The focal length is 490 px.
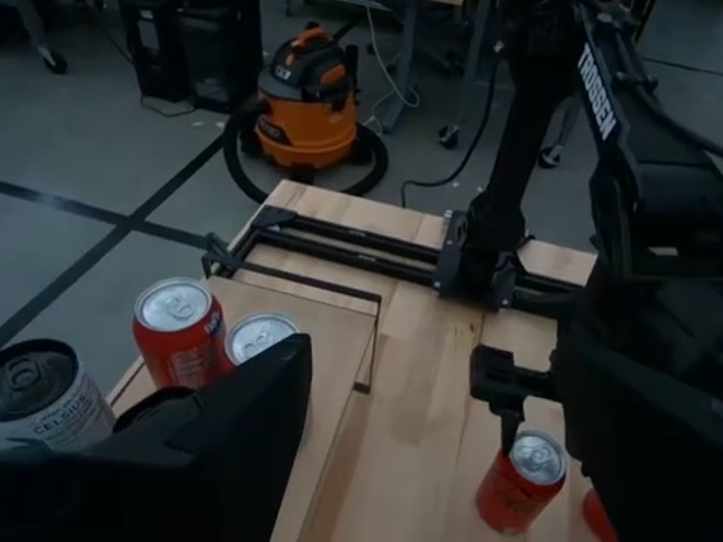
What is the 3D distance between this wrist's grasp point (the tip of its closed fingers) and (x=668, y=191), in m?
0.264

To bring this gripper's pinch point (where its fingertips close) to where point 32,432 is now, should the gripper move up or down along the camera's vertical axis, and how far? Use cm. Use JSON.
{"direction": "down", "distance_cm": 6.7}

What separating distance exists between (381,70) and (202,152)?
4.876ft

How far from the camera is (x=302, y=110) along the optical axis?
7.373 ft

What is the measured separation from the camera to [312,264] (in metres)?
0.799

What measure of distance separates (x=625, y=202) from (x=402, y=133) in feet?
8.916

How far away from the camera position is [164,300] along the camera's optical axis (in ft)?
1.224

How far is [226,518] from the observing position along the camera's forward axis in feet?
0.217

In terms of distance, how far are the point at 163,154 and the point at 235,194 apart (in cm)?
52.5

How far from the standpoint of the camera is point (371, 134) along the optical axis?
268.2cm

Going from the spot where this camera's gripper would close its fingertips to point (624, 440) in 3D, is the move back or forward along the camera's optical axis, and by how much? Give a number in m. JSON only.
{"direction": "back", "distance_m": 0.030}

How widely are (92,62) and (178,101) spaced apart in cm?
81.9

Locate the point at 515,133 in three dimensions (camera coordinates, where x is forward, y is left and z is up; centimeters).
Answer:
(56.3, -18.2, 16.2)

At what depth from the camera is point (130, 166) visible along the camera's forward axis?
97.12 inches

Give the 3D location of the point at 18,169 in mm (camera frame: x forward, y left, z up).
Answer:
(2381, 1603, 477)

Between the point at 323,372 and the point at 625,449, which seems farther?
the point at 323,372

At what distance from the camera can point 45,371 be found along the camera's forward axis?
28.8 cm

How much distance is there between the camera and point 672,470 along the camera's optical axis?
67mm

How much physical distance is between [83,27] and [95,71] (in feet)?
2.605

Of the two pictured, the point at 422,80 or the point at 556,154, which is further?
the point at 422,80

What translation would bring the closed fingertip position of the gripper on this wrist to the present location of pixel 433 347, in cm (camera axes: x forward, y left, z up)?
(58.3, -8.6, -8.8)

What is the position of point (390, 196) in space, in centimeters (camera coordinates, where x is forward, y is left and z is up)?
(242.3, -15.0, 37.0)

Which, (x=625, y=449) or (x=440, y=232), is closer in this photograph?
(x=625, y=449)

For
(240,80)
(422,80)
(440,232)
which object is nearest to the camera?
(440,232)

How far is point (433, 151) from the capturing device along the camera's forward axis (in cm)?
278.5

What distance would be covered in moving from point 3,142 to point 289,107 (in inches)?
58.86

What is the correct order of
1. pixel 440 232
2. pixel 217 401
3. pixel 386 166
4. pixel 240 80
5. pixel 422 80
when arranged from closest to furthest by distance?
pixel 217 401 < pixel 440 232 < pixel 386 166 < pixel 240 80 < pixel 422 80
